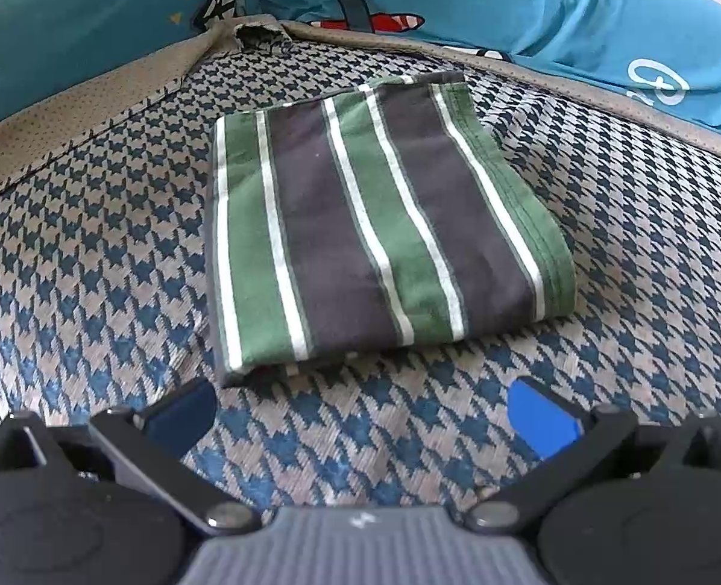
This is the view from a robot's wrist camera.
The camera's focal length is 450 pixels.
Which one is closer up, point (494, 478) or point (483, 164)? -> Point (494, 478).
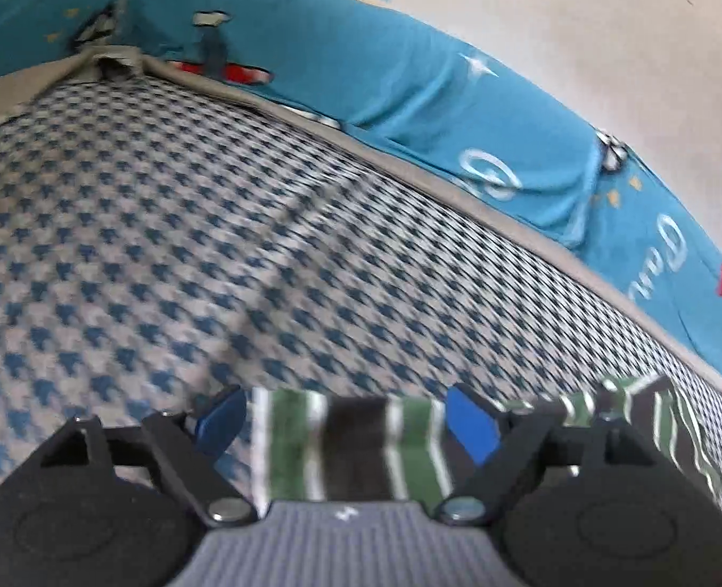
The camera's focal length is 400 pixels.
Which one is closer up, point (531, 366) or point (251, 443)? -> Point (251, 443).
